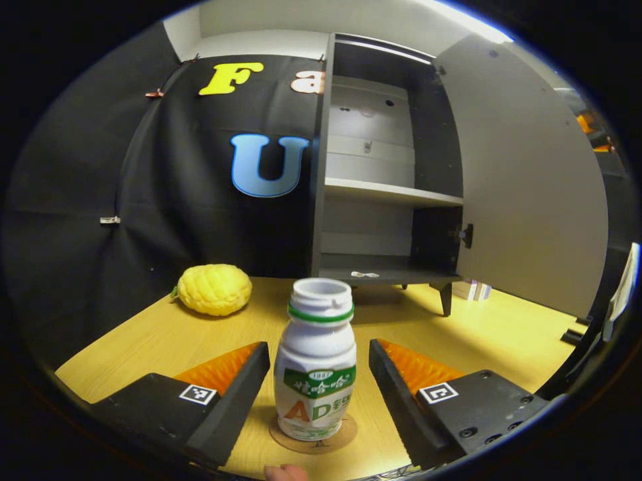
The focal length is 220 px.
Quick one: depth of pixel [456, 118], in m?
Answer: The camera's distance to pixel [456, 118] comes out to 0.40 m.
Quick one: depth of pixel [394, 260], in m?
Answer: The camera's distance to pixel [394, 260] comes out to 0.61 m.
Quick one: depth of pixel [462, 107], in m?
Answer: The camera's distance to pixel [462, 107] comes out to 0.36 m.
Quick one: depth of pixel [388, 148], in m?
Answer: The camera's distance to pixel [388, 148] comes out to 0.66 m.
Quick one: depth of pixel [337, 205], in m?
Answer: The camera's distance to pixel [337, 205] comes out to 0.65 m.
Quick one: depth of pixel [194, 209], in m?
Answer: The camera's distance to pixel [194, 209] comes out to 0.72 m.
